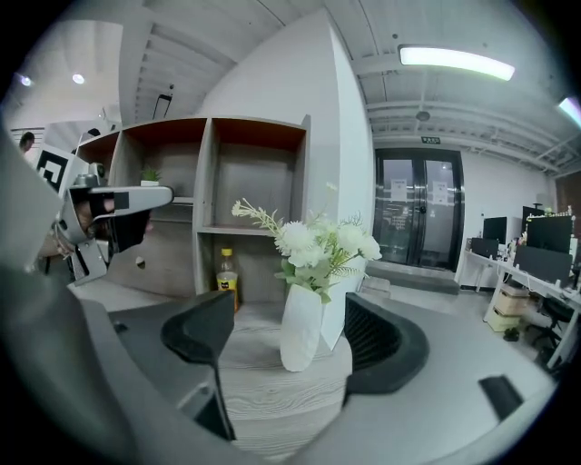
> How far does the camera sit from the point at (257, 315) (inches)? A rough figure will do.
15 inches
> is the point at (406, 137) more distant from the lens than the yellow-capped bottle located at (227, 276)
yes
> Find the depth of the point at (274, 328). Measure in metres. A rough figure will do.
0.34 metres
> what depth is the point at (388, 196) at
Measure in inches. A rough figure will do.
94 inches
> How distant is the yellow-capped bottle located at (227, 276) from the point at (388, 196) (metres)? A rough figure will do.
3.06 metres
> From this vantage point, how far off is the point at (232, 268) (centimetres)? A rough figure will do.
37 centimetres
